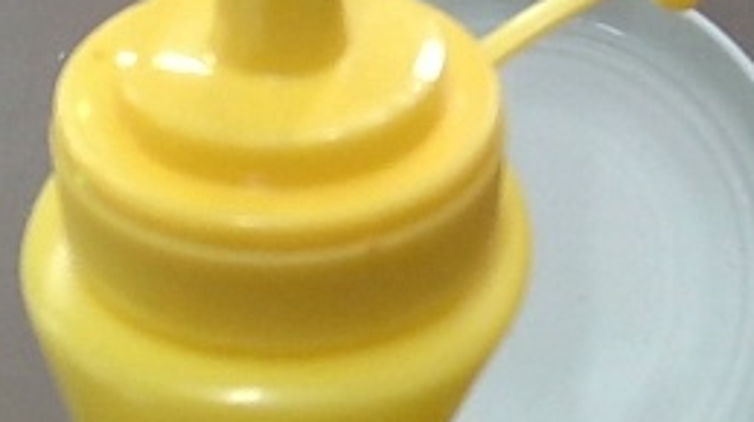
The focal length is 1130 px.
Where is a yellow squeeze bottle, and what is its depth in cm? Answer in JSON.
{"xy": [275, 245], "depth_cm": 8.7}
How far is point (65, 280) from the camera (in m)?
0.096
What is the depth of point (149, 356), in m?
0.092
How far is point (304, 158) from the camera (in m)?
0.089
